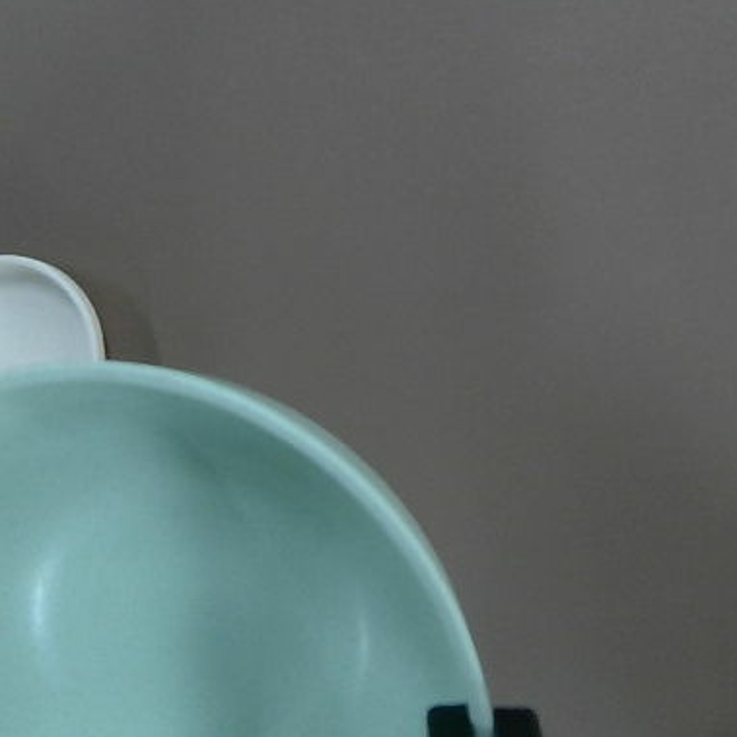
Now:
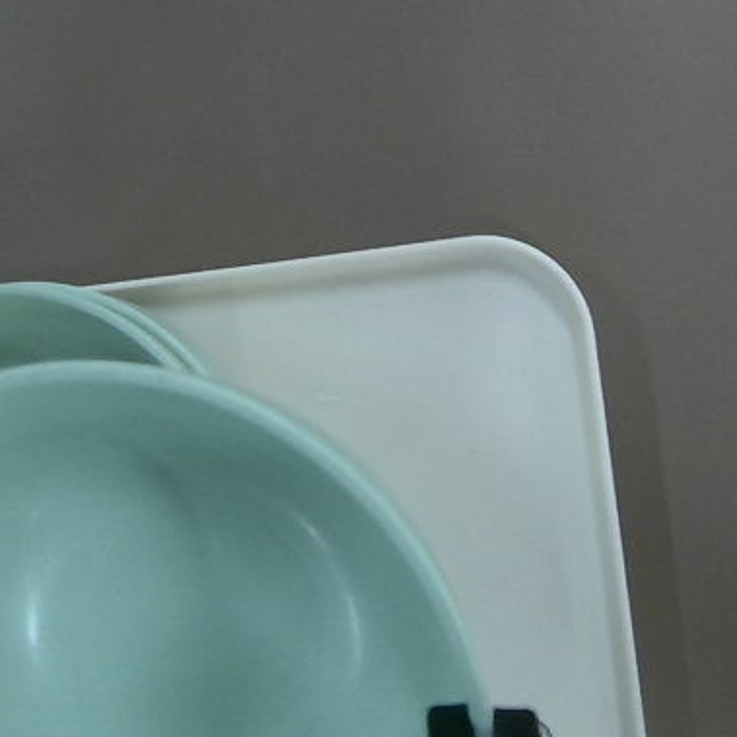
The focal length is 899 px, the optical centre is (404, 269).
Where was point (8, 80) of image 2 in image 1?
out of view
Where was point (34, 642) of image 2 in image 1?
out of view
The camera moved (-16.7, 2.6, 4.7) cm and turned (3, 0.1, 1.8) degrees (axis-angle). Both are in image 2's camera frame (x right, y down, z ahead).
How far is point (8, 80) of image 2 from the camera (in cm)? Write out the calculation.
Same point in image 1: out of view, so can't triangulate
Depth by eye ≈ 32.5 cm
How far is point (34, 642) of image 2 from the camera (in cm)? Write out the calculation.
Same point in image 1: out of view, so can't triangulate
Depth by eye ≈ 20.2 cm
